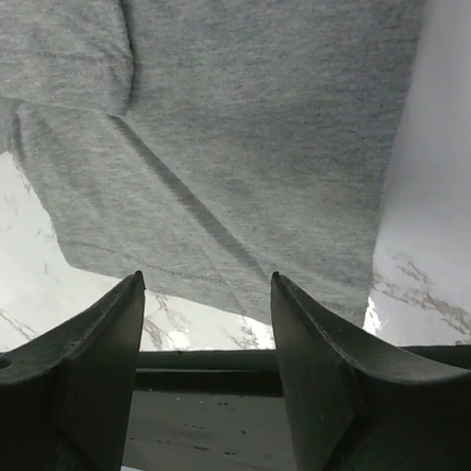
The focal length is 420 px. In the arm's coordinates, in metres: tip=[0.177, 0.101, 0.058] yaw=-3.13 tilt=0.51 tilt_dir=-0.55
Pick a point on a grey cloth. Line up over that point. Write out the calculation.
Grey cloth: pixel (207, 152)
Going straight down, the gripper lands at: (251, 218)
Error right in the picture: about -0.021 m
Error up in the picture: about 0.028 m
Picture right, in the arm's axes = (cos(yaw), sin(yaw)) = (cos(-3.13), sin(-3.13)) = (-1.000, -0.012)
Picture up, in the arm's axes = (-sin(yaw), cos(yaw)) = (0.012, -1.000)
Move = error right * picture right + error up * picture up = -0.021 * (-1.000, -0.012) + 0.028 * (0.012, -1.000) = (0.021, -0.028) m
Target = tip + move = (0.177, 0.101) + (0.021, -0.028) = (0.198, 0.073) m
Distance to move = sqrt(0.021^2 + (-0.028)^2) = 0.035 m
Lined up to begin with (within 0.02 m)? 0.035 >= 0.02, so no
